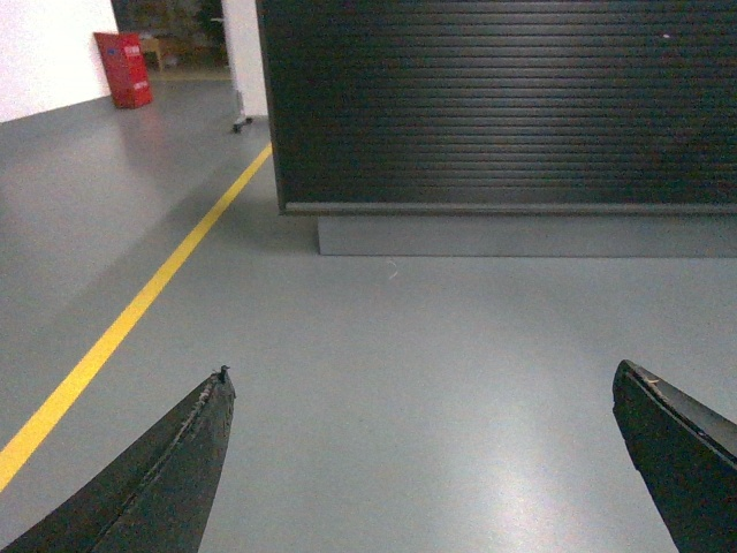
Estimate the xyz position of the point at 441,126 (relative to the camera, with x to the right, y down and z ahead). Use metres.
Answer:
(0.150, -0.391, 1.124)

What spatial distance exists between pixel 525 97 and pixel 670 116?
0.36m

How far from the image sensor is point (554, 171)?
117.1cm

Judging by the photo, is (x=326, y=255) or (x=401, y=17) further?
(x=326, y=255)

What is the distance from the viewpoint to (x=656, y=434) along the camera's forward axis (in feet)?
0.28

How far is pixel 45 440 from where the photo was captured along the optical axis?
81.5cm

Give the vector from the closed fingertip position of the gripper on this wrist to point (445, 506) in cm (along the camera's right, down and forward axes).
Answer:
(9.0, 31.0, 60.0)

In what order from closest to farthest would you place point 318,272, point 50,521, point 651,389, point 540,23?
point 50,521 < point 651,389 < point 540,23 < point 318,272

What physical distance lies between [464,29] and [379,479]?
944 mm

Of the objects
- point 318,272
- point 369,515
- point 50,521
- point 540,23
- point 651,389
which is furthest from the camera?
point 318,272

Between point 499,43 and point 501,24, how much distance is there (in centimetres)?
3.6

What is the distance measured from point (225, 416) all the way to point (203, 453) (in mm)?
12

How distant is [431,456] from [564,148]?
2.681 ft

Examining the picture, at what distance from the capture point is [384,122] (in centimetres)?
112.4

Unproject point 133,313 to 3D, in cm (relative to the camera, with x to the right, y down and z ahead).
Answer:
(-61.3, 6.7, 114.9)

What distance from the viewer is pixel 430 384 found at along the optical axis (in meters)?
0.92

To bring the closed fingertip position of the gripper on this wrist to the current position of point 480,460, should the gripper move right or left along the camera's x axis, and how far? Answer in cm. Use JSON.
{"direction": "right", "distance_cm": 15.9}

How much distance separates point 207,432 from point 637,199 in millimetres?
1343

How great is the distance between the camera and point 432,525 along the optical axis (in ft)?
2.21

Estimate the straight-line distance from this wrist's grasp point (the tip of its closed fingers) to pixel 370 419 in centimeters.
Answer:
77.4

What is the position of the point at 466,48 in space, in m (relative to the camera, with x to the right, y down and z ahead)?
(0.197, -0.538, 1.044)

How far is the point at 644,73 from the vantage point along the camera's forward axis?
1061mm

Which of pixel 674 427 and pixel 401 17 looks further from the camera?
pixel 401 17

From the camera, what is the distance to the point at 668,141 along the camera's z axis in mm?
1134

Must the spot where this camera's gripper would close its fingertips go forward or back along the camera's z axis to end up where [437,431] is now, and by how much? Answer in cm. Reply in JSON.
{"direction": "forward", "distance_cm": 71.9}

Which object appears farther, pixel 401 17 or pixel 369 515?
pixel 401 17

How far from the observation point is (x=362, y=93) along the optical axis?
3.595 ft
